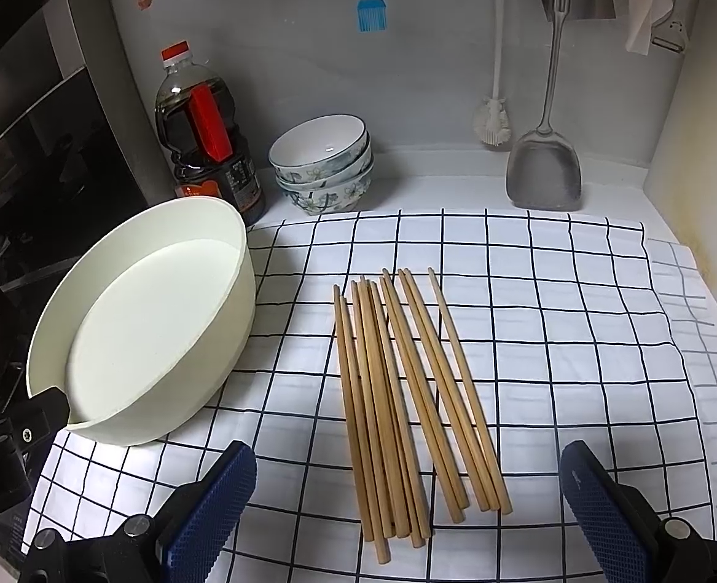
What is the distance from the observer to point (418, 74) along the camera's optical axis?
409 millimetres

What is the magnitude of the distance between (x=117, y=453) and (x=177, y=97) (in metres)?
0.375

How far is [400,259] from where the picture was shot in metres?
0.387

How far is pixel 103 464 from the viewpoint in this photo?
0.278m

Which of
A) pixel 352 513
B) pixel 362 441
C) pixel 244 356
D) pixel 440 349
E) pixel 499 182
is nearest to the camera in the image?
pixel 352 513

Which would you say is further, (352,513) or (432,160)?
(432,160)

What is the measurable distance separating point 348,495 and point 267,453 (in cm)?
7.3

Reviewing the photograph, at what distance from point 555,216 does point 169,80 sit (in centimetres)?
46.7

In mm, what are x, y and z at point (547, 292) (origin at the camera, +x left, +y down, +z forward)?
(-181, -3, 334)

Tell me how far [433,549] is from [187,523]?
199mm

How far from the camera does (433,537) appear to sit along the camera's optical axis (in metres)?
0.209

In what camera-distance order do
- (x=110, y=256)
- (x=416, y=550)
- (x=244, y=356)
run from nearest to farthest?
(x=416, y=550) < (x=244, y=356) < (x=110, y=256)

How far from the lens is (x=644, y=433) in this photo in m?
0.221

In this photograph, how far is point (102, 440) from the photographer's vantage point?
0.254m

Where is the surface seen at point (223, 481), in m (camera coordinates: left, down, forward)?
(0.037, 0.048, 0.087)

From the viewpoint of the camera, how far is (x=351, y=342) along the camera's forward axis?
0.326 metres

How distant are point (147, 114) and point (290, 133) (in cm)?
24.0

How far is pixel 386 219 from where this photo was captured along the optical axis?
16.28 inches

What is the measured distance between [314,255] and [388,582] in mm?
320

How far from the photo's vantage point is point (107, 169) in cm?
43.0

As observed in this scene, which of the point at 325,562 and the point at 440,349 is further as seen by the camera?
the point at 440,349

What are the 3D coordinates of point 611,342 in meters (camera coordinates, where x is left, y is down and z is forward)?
(-0.225, 0.039, 0.282)

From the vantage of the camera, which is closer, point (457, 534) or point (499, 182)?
point (457, 534)
